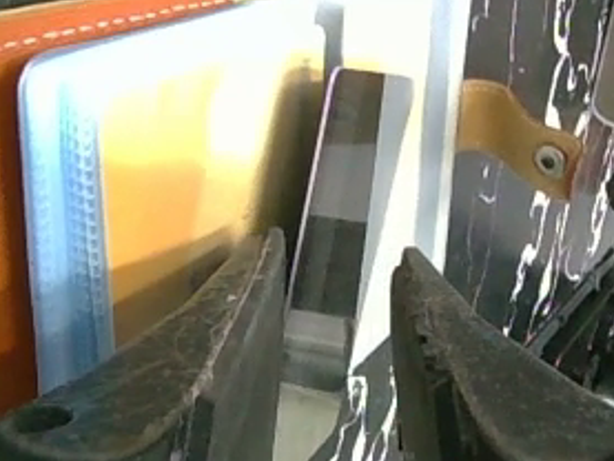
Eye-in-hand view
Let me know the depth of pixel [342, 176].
Approx. 163mm
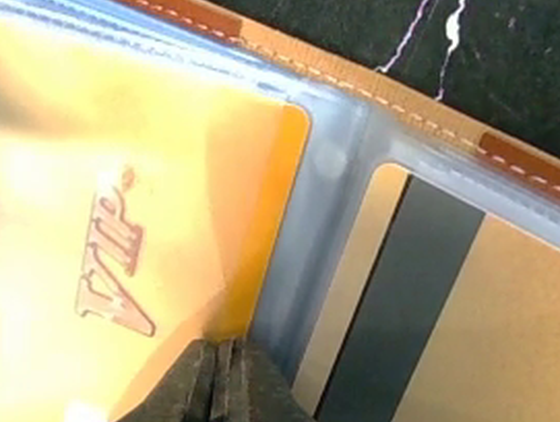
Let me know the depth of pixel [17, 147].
Approx. 143mm
